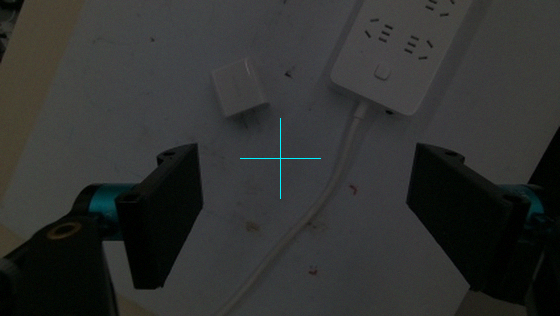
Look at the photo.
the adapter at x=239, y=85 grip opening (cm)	4.5
